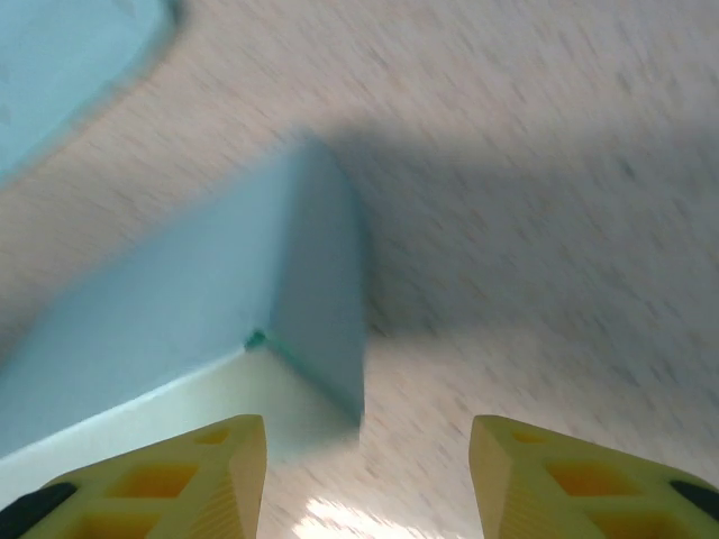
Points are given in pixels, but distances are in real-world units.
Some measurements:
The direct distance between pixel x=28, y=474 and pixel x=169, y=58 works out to 231 millimeters.
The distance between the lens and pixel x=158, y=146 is 254 millimeters.
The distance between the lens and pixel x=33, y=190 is 307 millimeters.
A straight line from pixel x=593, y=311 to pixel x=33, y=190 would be 356 millimeters long.
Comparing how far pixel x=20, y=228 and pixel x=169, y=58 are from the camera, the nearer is pixel x=169, y=58.
